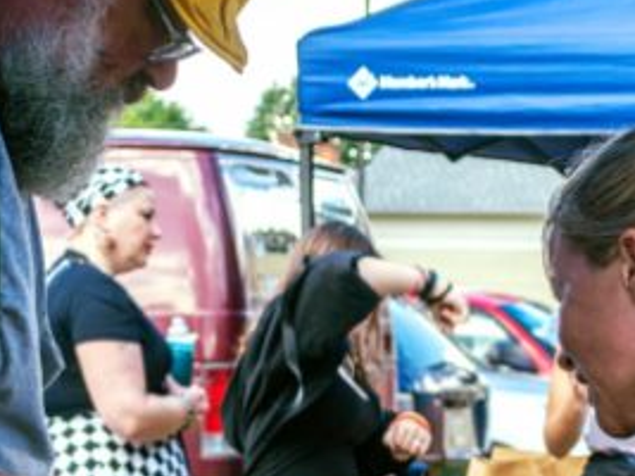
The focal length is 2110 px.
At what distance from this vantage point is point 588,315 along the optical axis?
2.49 meters

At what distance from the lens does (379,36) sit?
6772mm

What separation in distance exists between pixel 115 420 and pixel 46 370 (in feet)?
10.2

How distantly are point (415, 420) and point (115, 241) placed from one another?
1161 millimetres

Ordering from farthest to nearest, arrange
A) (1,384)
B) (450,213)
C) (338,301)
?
(450,213) → (338,301) → (1,384)

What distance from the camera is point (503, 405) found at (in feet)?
49.4

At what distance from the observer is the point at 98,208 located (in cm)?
622

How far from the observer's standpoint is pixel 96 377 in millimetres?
5850

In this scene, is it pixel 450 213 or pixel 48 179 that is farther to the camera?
pixel 450 213

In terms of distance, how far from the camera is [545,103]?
665cm

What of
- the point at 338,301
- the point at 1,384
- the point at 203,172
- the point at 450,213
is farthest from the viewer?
the point at 450,213

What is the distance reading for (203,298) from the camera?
27.9 ft

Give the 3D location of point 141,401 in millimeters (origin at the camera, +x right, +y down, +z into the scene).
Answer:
(-487, 451, 5815)

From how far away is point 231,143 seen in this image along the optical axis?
358 inches

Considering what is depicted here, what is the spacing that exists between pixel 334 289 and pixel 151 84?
11.8ft

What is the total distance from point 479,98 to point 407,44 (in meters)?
0.29

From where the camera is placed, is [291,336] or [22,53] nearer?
[22,53]

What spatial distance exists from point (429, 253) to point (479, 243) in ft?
6.40

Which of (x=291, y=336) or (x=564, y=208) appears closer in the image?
(x=564, y=208)

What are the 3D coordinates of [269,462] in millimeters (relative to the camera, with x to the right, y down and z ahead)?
(-144, 678, 6332)

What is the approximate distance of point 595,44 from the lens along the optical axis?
6624 mm

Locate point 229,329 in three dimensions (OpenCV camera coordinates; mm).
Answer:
(-356, 370, 8509)

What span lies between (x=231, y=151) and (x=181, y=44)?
6.45 m
